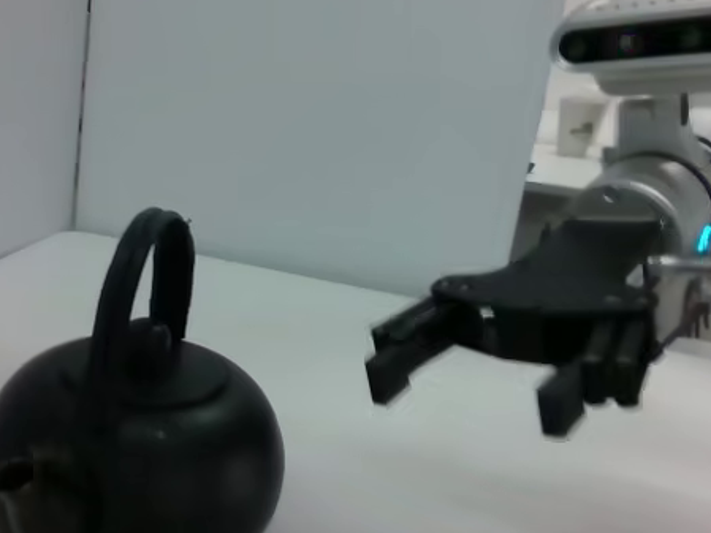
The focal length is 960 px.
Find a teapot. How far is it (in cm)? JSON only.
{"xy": [135, 468], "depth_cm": 37.5}
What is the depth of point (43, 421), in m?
0.385
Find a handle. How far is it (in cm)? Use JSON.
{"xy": [173, 274], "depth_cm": 44.3}
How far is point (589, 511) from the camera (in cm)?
52.0
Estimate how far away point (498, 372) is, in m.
0.692
